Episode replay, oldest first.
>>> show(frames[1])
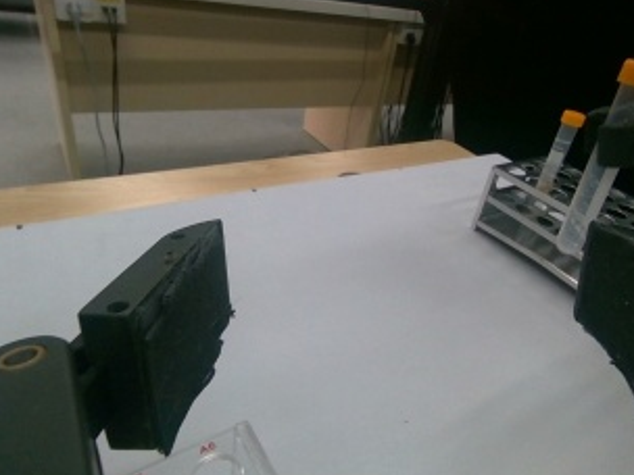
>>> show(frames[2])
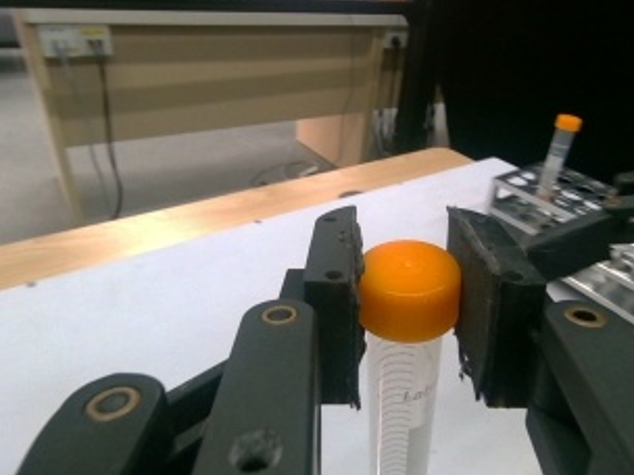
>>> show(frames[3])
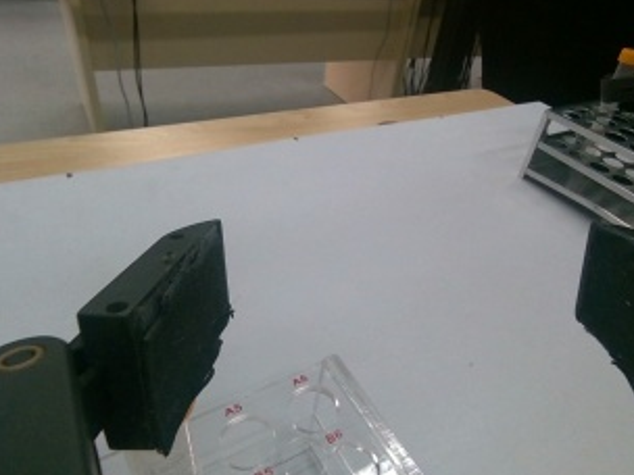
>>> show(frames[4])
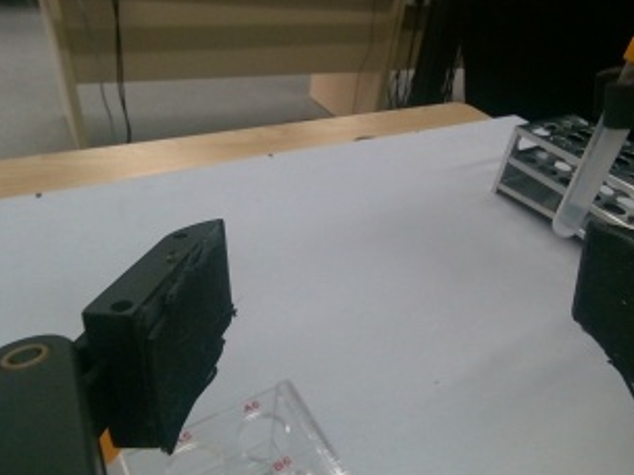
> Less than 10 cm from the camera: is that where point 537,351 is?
no
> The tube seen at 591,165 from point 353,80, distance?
about 179 cm
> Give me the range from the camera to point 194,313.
about 8 cm
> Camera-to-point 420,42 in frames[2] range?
about 145 cm
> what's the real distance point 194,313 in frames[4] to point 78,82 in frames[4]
about 158 cm
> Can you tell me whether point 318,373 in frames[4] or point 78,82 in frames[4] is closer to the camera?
point 318,373 in frames[4]
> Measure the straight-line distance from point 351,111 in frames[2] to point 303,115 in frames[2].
about 22 cm
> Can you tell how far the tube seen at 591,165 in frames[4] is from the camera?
about 23 cm
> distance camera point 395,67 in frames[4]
about 182 cm
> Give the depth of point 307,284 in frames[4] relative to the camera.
about 32 cm
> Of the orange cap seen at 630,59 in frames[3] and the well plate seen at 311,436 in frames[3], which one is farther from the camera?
the orange cap
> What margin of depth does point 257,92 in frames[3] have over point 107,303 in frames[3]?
about 222 cm
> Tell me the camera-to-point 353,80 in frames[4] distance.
about 190 cm
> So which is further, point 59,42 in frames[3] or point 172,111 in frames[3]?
point 59,42 in frames[3]
